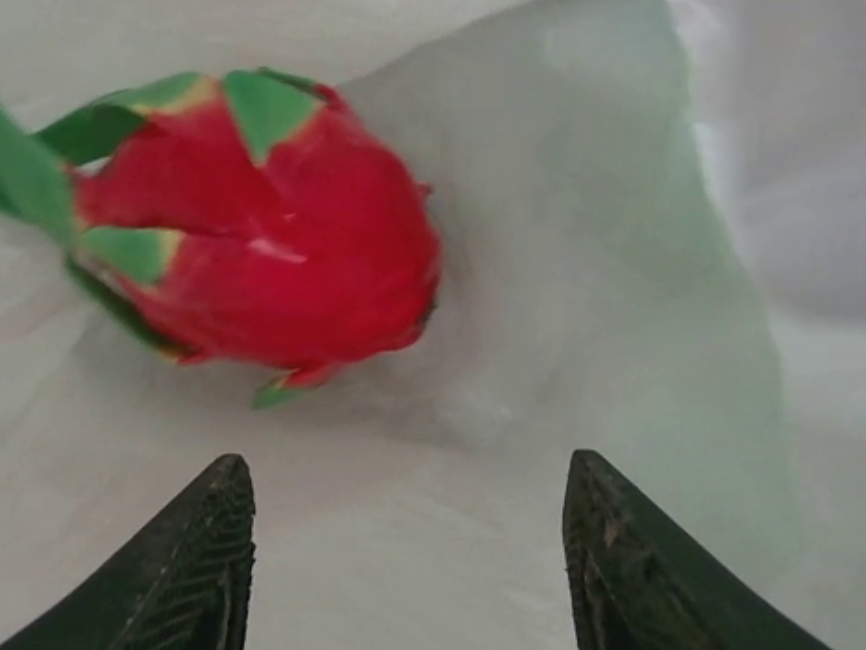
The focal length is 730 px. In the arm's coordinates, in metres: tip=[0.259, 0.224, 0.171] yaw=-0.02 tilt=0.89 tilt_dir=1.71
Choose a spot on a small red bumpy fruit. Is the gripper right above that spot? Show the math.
Small red bumpy fruit: at (234, 215)
Going straight down, the gripper lands at: (499, 528)
Offset right in the image ≈ -0.063 m
Offset up in the image ≈ 0.079 m
Image right, in the arm's axes = (cos(yaw), sin(yaw)) = (cos(-0.02), sin(-0.02)) = (1.000, -0.020)
Image up, in the arm's axes = (-sin(yaw), cos(yaw)) = (0.020, 1.000)
Move = offset right × image right + offset up × image up = -0.063 × (1.000, -0.020) + 0.079 × (0.020, 1.000) = (-0.061, 0.080) m
Goal = tip + move = (0.259, 0.224) + (-0.061, 0.080) = (0.198, 0.304) m
Length of the move = √((-0.061)² + 0.080²) = 0.101 m
Lined up (within 0.02 m)? 0.101 ≥ 0.02, so no
